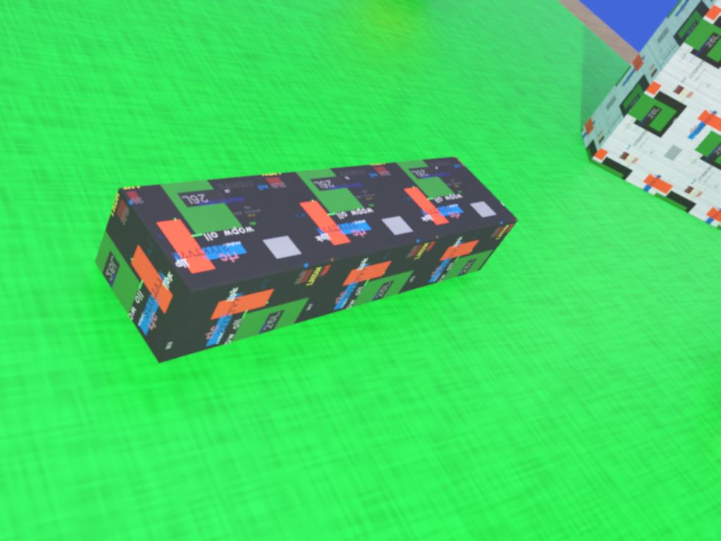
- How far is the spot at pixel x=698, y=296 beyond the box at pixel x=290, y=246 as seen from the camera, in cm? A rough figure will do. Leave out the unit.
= 22
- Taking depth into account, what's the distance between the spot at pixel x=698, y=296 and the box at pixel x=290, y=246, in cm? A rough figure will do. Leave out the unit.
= 33
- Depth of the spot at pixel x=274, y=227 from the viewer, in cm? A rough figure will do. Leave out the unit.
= 27
